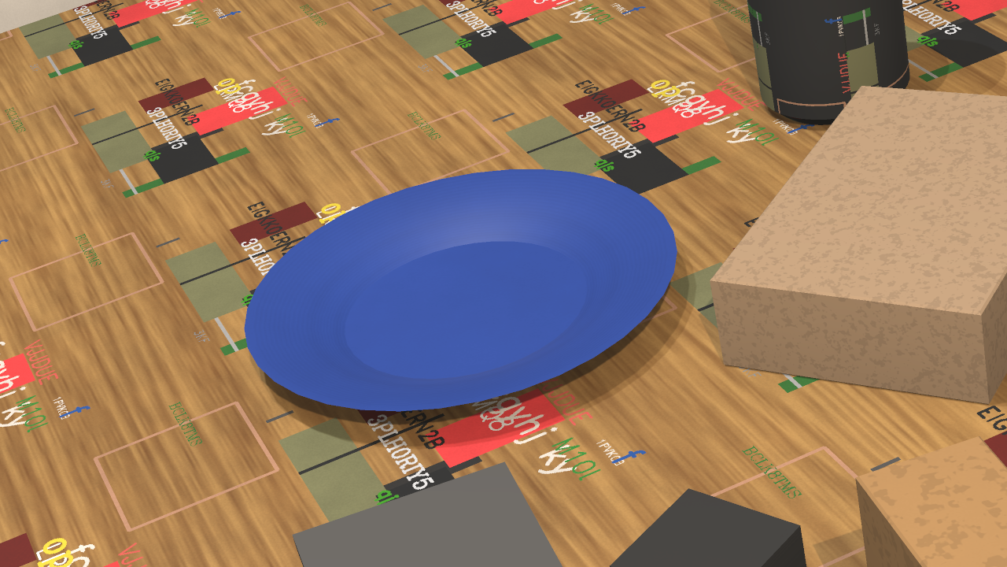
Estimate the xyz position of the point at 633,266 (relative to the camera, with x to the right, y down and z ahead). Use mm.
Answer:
(51, -7, 827)

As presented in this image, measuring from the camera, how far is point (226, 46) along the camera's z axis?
43.97 inches

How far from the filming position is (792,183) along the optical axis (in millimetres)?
805

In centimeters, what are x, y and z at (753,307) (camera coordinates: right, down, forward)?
(8.9, 0.9, 75.6)

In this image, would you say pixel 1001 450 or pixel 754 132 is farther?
pixel 754 132

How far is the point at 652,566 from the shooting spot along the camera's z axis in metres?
0.626

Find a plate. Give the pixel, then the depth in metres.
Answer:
(460, 290), 0.853 metres

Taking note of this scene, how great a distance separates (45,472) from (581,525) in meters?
0.221

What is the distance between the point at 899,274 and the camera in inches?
29.04

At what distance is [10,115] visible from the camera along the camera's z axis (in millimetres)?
1095

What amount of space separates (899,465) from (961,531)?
3.4 cm

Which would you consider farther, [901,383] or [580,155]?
[580,155]

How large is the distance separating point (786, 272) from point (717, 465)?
0.249 feet

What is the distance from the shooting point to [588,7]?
1070mm

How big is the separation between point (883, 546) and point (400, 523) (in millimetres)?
202

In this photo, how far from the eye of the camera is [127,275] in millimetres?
925

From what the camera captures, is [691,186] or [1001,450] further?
[691,186]

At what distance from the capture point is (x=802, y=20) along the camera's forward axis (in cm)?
88.8
